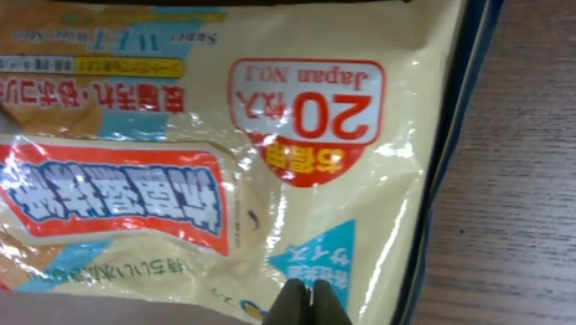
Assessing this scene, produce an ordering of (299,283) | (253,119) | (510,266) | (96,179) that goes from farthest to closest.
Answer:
(510,266) → (96,179) → (253,119) → (299,283)

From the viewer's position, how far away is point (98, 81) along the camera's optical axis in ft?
0.389

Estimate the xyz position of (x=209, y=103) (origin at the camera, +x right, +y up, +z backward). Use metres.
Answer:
(-0.021, 0.016, -0.111)

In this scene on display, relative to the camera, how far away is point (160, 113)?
116mm

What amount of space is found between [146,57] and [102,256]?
0.257ft

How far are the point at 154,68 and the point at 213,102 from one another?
0.020 metres

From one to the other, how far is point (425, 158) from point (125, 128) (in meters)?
0.087

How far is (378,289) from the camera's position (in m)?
0.126

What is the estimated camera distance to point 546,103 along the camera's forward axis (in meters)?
0.120

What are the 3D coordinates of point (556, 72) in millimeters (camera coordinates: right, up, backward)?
(80, 27, -115)

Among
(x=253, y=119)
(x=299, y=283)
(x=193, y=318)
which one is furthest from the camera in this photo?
(x=193, y=318)

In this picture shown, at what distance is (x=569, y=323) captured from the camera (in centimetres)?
15.7

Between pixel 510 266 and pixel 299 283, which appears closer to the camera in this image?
pixel 299 283

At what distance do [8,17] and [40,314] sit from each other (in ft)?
0.640

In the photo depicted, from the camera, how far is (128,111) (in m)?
0.118

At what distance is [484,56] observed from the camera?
0.351 ft

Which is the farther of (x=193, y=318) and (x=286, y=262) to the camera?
(x=193, y=318)

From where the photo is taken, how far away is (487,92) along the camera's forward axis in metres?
0.123

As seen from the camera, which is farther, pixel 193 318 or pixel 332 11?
pixel 193 318

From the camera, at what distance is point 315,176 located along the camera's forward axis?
11.2 cm

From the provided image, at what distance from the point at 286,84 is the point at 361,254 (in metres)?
0.056

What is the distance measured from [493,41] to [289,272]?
3.70 inches

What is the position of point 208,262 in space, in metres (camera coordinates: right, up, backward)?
(-0.027, -0.034, -0.140)
